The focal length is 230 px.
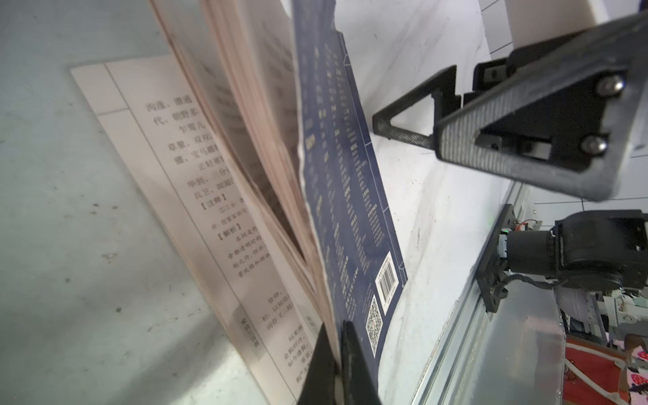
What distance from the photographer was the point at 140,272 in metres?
0.09

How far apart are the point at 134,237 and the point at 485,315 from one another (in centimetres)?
40.7

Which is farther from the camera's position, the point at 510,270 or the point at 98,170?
the point at 510,270

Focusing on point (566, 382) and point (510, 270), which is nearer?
point (510, 270)

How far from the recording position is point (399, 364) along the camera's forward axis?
19.9 cm

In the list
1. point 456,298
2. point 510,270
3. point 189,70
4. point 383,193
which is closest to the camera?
point 189,70

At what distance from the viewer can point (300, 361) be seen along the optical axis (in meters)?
0.14

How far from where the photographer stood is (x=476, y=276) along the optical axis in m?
0.32

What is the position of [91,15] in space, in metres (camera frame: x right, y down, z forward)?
(-0.097, -0.070, 0.090)

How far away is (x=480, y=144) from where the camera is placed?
0.10 m

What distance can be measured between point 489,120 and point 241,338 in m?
0.15

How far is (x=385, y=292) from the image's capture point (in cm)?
18.6

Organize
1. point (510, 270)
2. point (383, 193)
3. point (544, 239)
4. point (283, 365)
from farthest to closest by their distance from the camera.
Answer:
point (510, 270), point (544, 239), point (383, 193), point (283, 365)

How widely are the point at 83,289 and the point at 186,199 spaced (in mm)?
45

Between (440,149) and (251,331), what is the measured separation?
0.418 ft

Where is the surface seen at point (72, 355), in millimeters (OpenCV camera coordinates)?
(-94, 50, 81)

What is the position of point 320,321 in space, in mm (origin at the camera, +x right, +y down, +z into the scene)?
(-9, 68, 141)

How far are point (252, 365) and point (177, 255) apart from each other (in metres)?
0.07

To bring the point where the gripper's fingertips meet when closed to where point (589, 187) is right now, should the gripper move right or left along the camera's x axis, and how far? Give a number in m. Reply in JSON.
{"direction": "right", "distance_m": 0.110}

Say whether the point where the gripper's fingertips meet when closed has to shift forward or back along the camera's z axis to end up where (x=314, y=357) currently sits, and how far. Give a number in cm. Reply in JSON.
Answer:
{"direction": "back", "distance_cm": 2.2}

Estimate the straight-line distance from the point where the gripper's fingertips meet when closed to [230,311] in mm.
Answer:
57

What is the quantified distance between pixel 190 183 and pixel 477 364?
1.248ft

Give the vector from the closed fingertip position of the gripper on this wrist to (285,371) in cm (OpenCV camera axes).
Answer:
(-2.9, 4.1, 3.6)

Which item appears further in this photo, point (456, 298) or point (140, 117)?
point (456, 298)

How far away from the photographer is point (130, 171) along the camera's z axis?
0.09 meters

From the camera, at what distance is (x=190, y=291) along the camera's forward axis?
105 millimetres

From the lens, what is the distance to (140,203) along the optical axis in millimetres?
96
